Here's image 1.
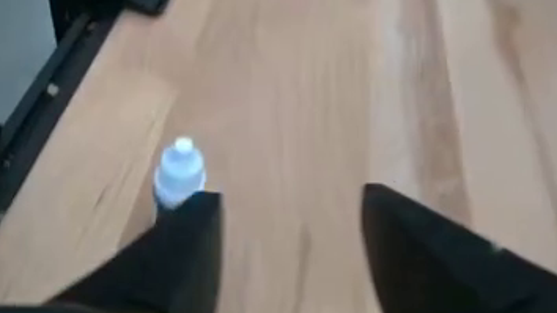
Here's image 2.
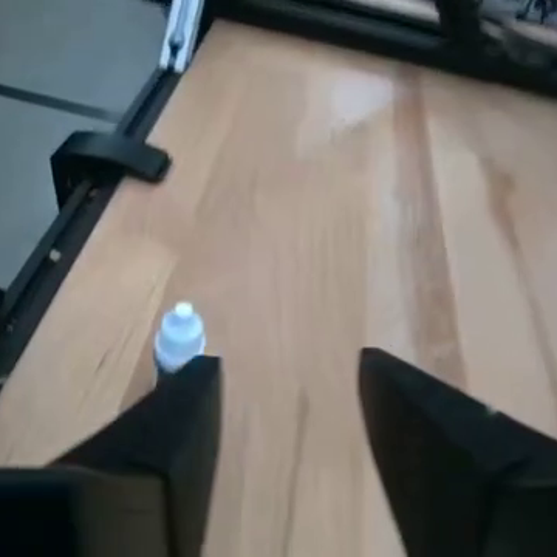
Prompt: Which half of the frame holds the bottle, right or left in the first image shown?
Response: left

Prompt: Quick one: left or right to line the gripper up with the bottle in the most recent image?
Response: left

